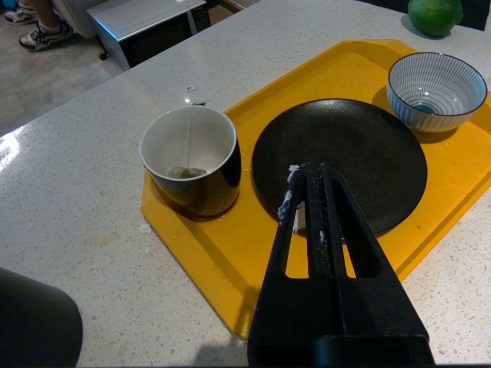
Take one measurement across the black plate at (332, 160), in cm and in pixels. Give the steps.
True span ≈ 20.6 cm
Edges: (254, 146), (426, 178)
Span in pixels = sqrt((426 - 254)^2 + (178 - 146)^2) = 175 px
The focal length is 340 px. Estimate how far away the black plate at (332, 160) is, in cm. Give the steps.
Depth = focal length * true span / span in pixels = 340 * 20.6 / 175 = 40.0 cm
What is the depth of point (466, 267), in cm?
35.0
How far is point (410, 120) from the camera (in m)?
0.408
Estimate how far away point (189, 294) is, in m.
0.338
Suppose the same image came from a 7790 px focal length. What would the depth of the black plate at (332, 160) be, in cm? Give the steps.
Depth = focal length * true span / span in pixels = 7790 * 20.6 / 175 = 917.0 cm
